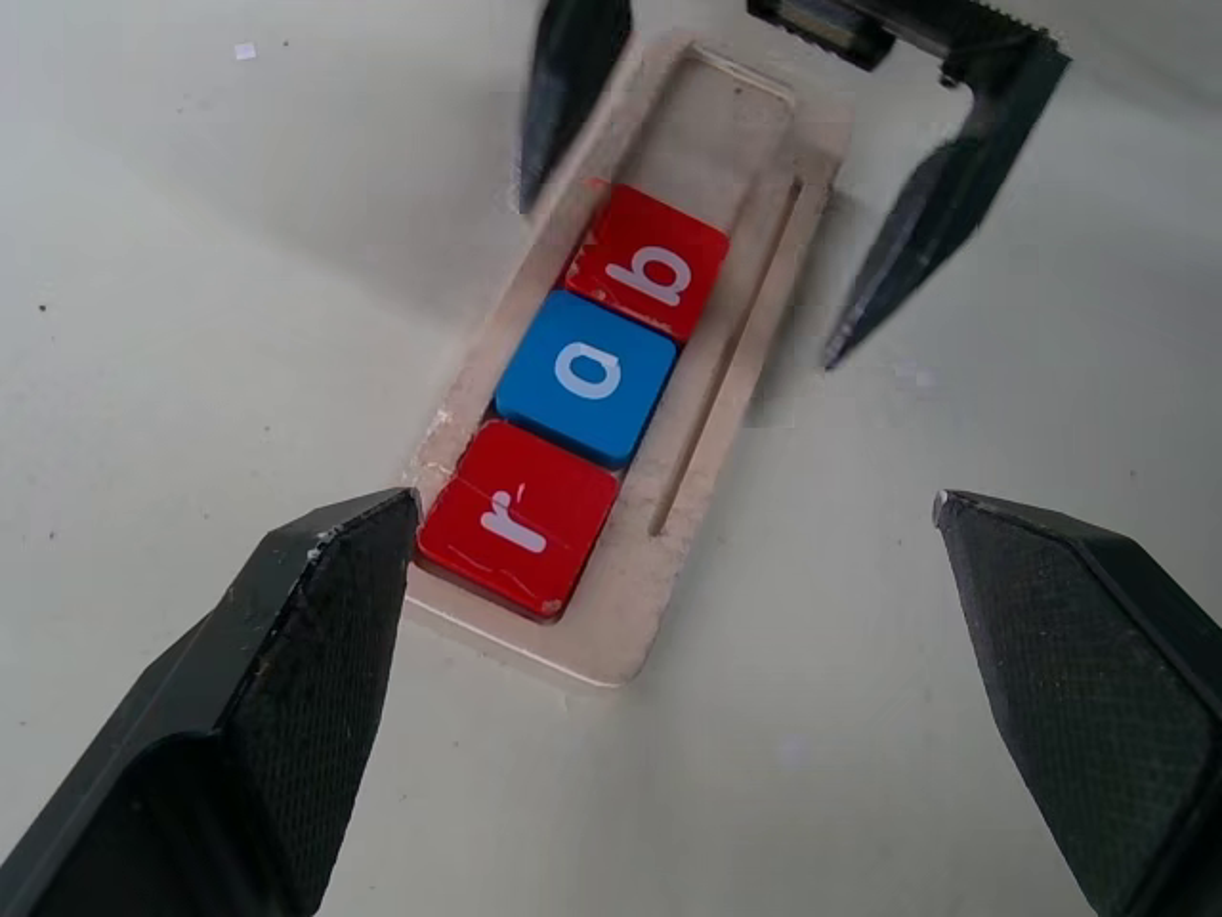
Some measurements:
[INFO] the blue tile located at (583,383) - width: 3.1 cm.
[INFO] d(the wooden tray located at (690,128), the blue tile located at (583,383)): 8.3 cm.
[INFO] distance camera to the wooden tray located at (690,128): 19.5 cm.
